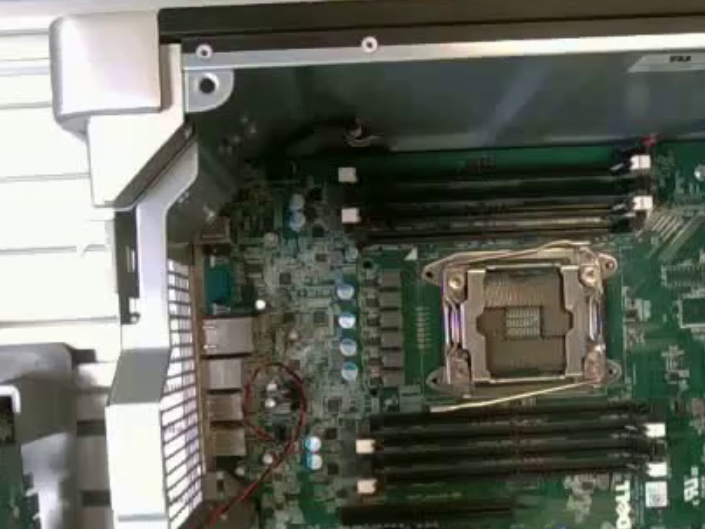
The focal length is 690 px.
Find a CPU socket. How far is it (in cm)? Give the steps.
Position in the image: (524, 308)
Opposite edges: (445, 323), (602, 313)
Apparent size = √((602 - 445)² + (323 - 313)²) = 157 px
Physical size ≈ 8.1 cm
Distance from the camera = focal length × physical size / apparent size = 690 × 8.1 / 157 = 35.6 cm
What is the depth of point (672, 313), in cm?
35.8
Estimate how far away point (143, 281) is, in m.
0.223
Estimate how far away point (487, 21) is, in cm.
20.7
